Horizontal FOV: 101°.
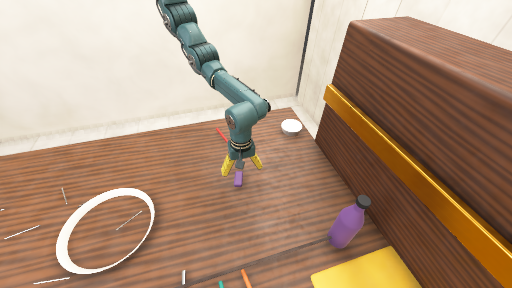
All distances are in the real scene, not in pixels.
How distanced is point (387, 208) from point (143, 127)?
2210 millimetres

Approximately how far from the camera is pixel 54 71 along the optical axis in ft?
5.654

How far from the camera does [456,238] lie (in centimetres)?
44.3

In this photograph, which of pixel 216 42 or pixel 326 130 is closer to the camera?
pixel 326 130

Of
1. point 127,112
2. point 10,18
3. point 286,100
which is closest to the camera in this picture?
point 10,18

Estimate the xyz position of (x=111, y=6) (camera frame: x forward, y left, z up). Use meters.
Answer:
(1.557, 1.062, 1.011)

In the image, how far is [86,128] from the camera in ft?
6.979

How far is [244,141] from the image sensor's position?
23.56 inches

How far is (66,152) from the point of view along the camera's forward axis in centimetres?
86.8

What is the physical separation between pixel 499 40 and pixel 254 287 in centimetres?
124.1

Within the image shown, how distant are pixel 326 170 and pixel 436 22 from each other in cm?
90.9

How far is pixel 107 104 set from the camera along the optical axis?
202.8cm

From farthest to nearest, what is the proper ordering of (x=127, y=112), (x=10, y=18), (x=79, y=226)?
(x=127, y=112) → (x=10, y=18) → (x=79, y=226)

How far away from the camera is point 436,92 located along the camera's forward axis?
42.5cm

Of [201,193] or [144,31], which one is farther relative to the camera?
[144,31]

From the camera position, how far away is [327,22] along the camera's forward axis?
1.753 metres

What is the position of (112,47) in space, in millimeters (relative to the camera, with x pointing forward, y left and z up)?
(1730, 1172, 788)

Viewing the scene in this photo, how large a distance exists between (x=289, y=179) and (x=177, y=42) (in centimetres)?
167.4

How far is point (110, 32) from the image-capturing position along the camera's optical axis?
5.443 ft

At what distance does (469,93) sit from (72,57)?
2349mm

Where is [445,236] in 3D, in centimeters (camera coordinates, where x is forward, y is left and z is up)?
(46.4, -41.5, -20.3)

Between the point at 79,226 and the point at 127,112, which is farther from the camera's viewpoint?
the point at 127,112

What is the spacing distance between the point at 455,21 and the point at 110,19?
2.131 metres
